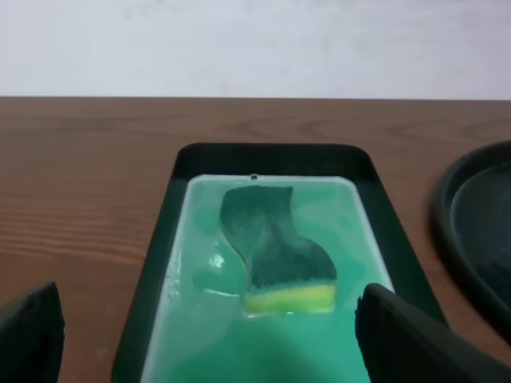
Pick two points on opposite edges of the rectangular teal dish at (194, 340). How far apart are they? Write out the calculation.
Real span ≈ 20.7 cm
Edges: (144, 263), (417, 263)
Span in pixels = 417 - 144 = 273 px
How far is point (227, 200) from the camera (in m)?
0.347
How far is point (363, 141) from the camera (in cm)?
48.5
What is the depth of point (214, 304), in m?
0.287
